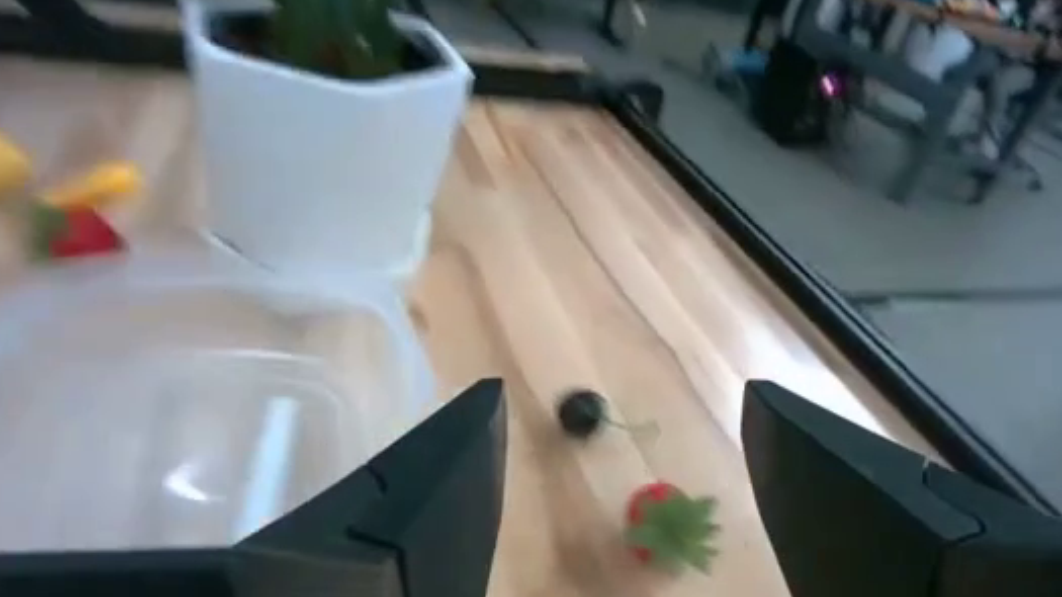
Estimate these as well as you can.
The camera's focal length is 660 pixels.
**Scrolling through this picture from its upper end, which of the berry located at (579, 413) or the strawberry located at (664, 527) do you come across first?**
the berry

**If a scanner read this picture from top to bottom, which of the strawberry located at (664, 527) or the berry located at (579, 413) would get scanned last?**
the strawberry

